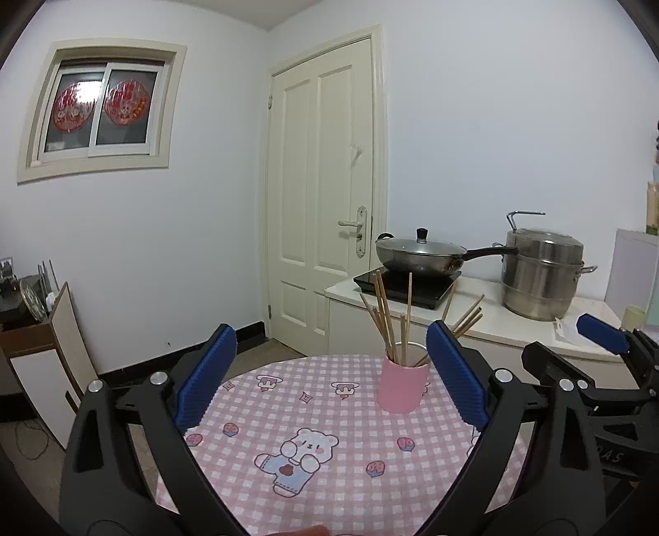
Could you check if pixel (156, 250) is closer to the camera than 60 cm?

No

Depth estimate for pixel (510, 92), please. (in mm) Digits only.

693

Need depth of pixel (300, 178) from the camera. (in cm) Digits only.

148.7

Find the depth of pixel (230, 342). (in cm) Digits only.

10.7

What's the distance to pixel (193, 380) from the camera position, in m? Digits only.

0.073

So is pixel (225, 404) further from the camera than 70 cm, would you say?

No

